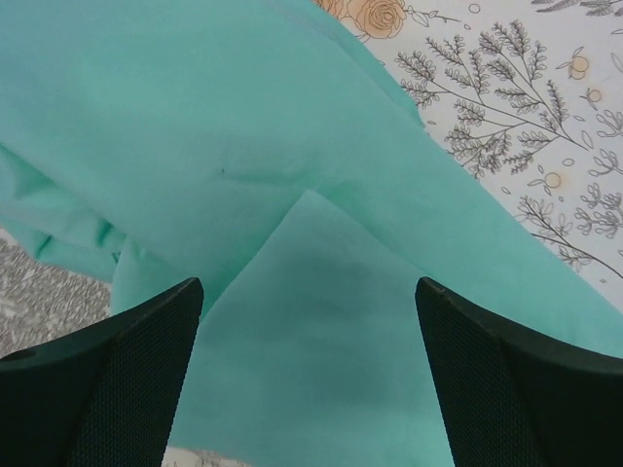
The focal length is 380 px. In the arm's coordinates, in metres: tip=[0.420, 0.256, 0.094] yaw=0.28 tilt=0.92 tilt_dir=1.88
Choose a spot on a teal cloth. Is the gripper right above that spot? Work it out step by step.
Teal cloth: at (226, 143)
Spot straight below the gripper: (313, 279)
Offset right in the picture ≈ -0.044 m
Offset up in the picture ≈ 0.070 m
Picture right, in the arm's axes = (cos(yaw), sin(yaw)) = (cos(0.28), sin(0.28)) = (0.961, 0.276)
Picture up, in the arm's axes = (-sin(yaw), cos(yaw)) = (-0.276, 0.961)
Move = offset right × picture right + offset up × picture up = -0.044 × (0.961, 0.276) + 0.070 × (-0.276, 0.961) = (-0.062, 0.055) m
Target = tip + move = (0.420, 0.256) + (-0.062, 0.055) = (0.358, 0.311) m
Length of the move = √((-0.062)² + 0.055²) = 0.083 m
Lined up (within 0.02 m)? 0.083 ≥ 0.02, so no
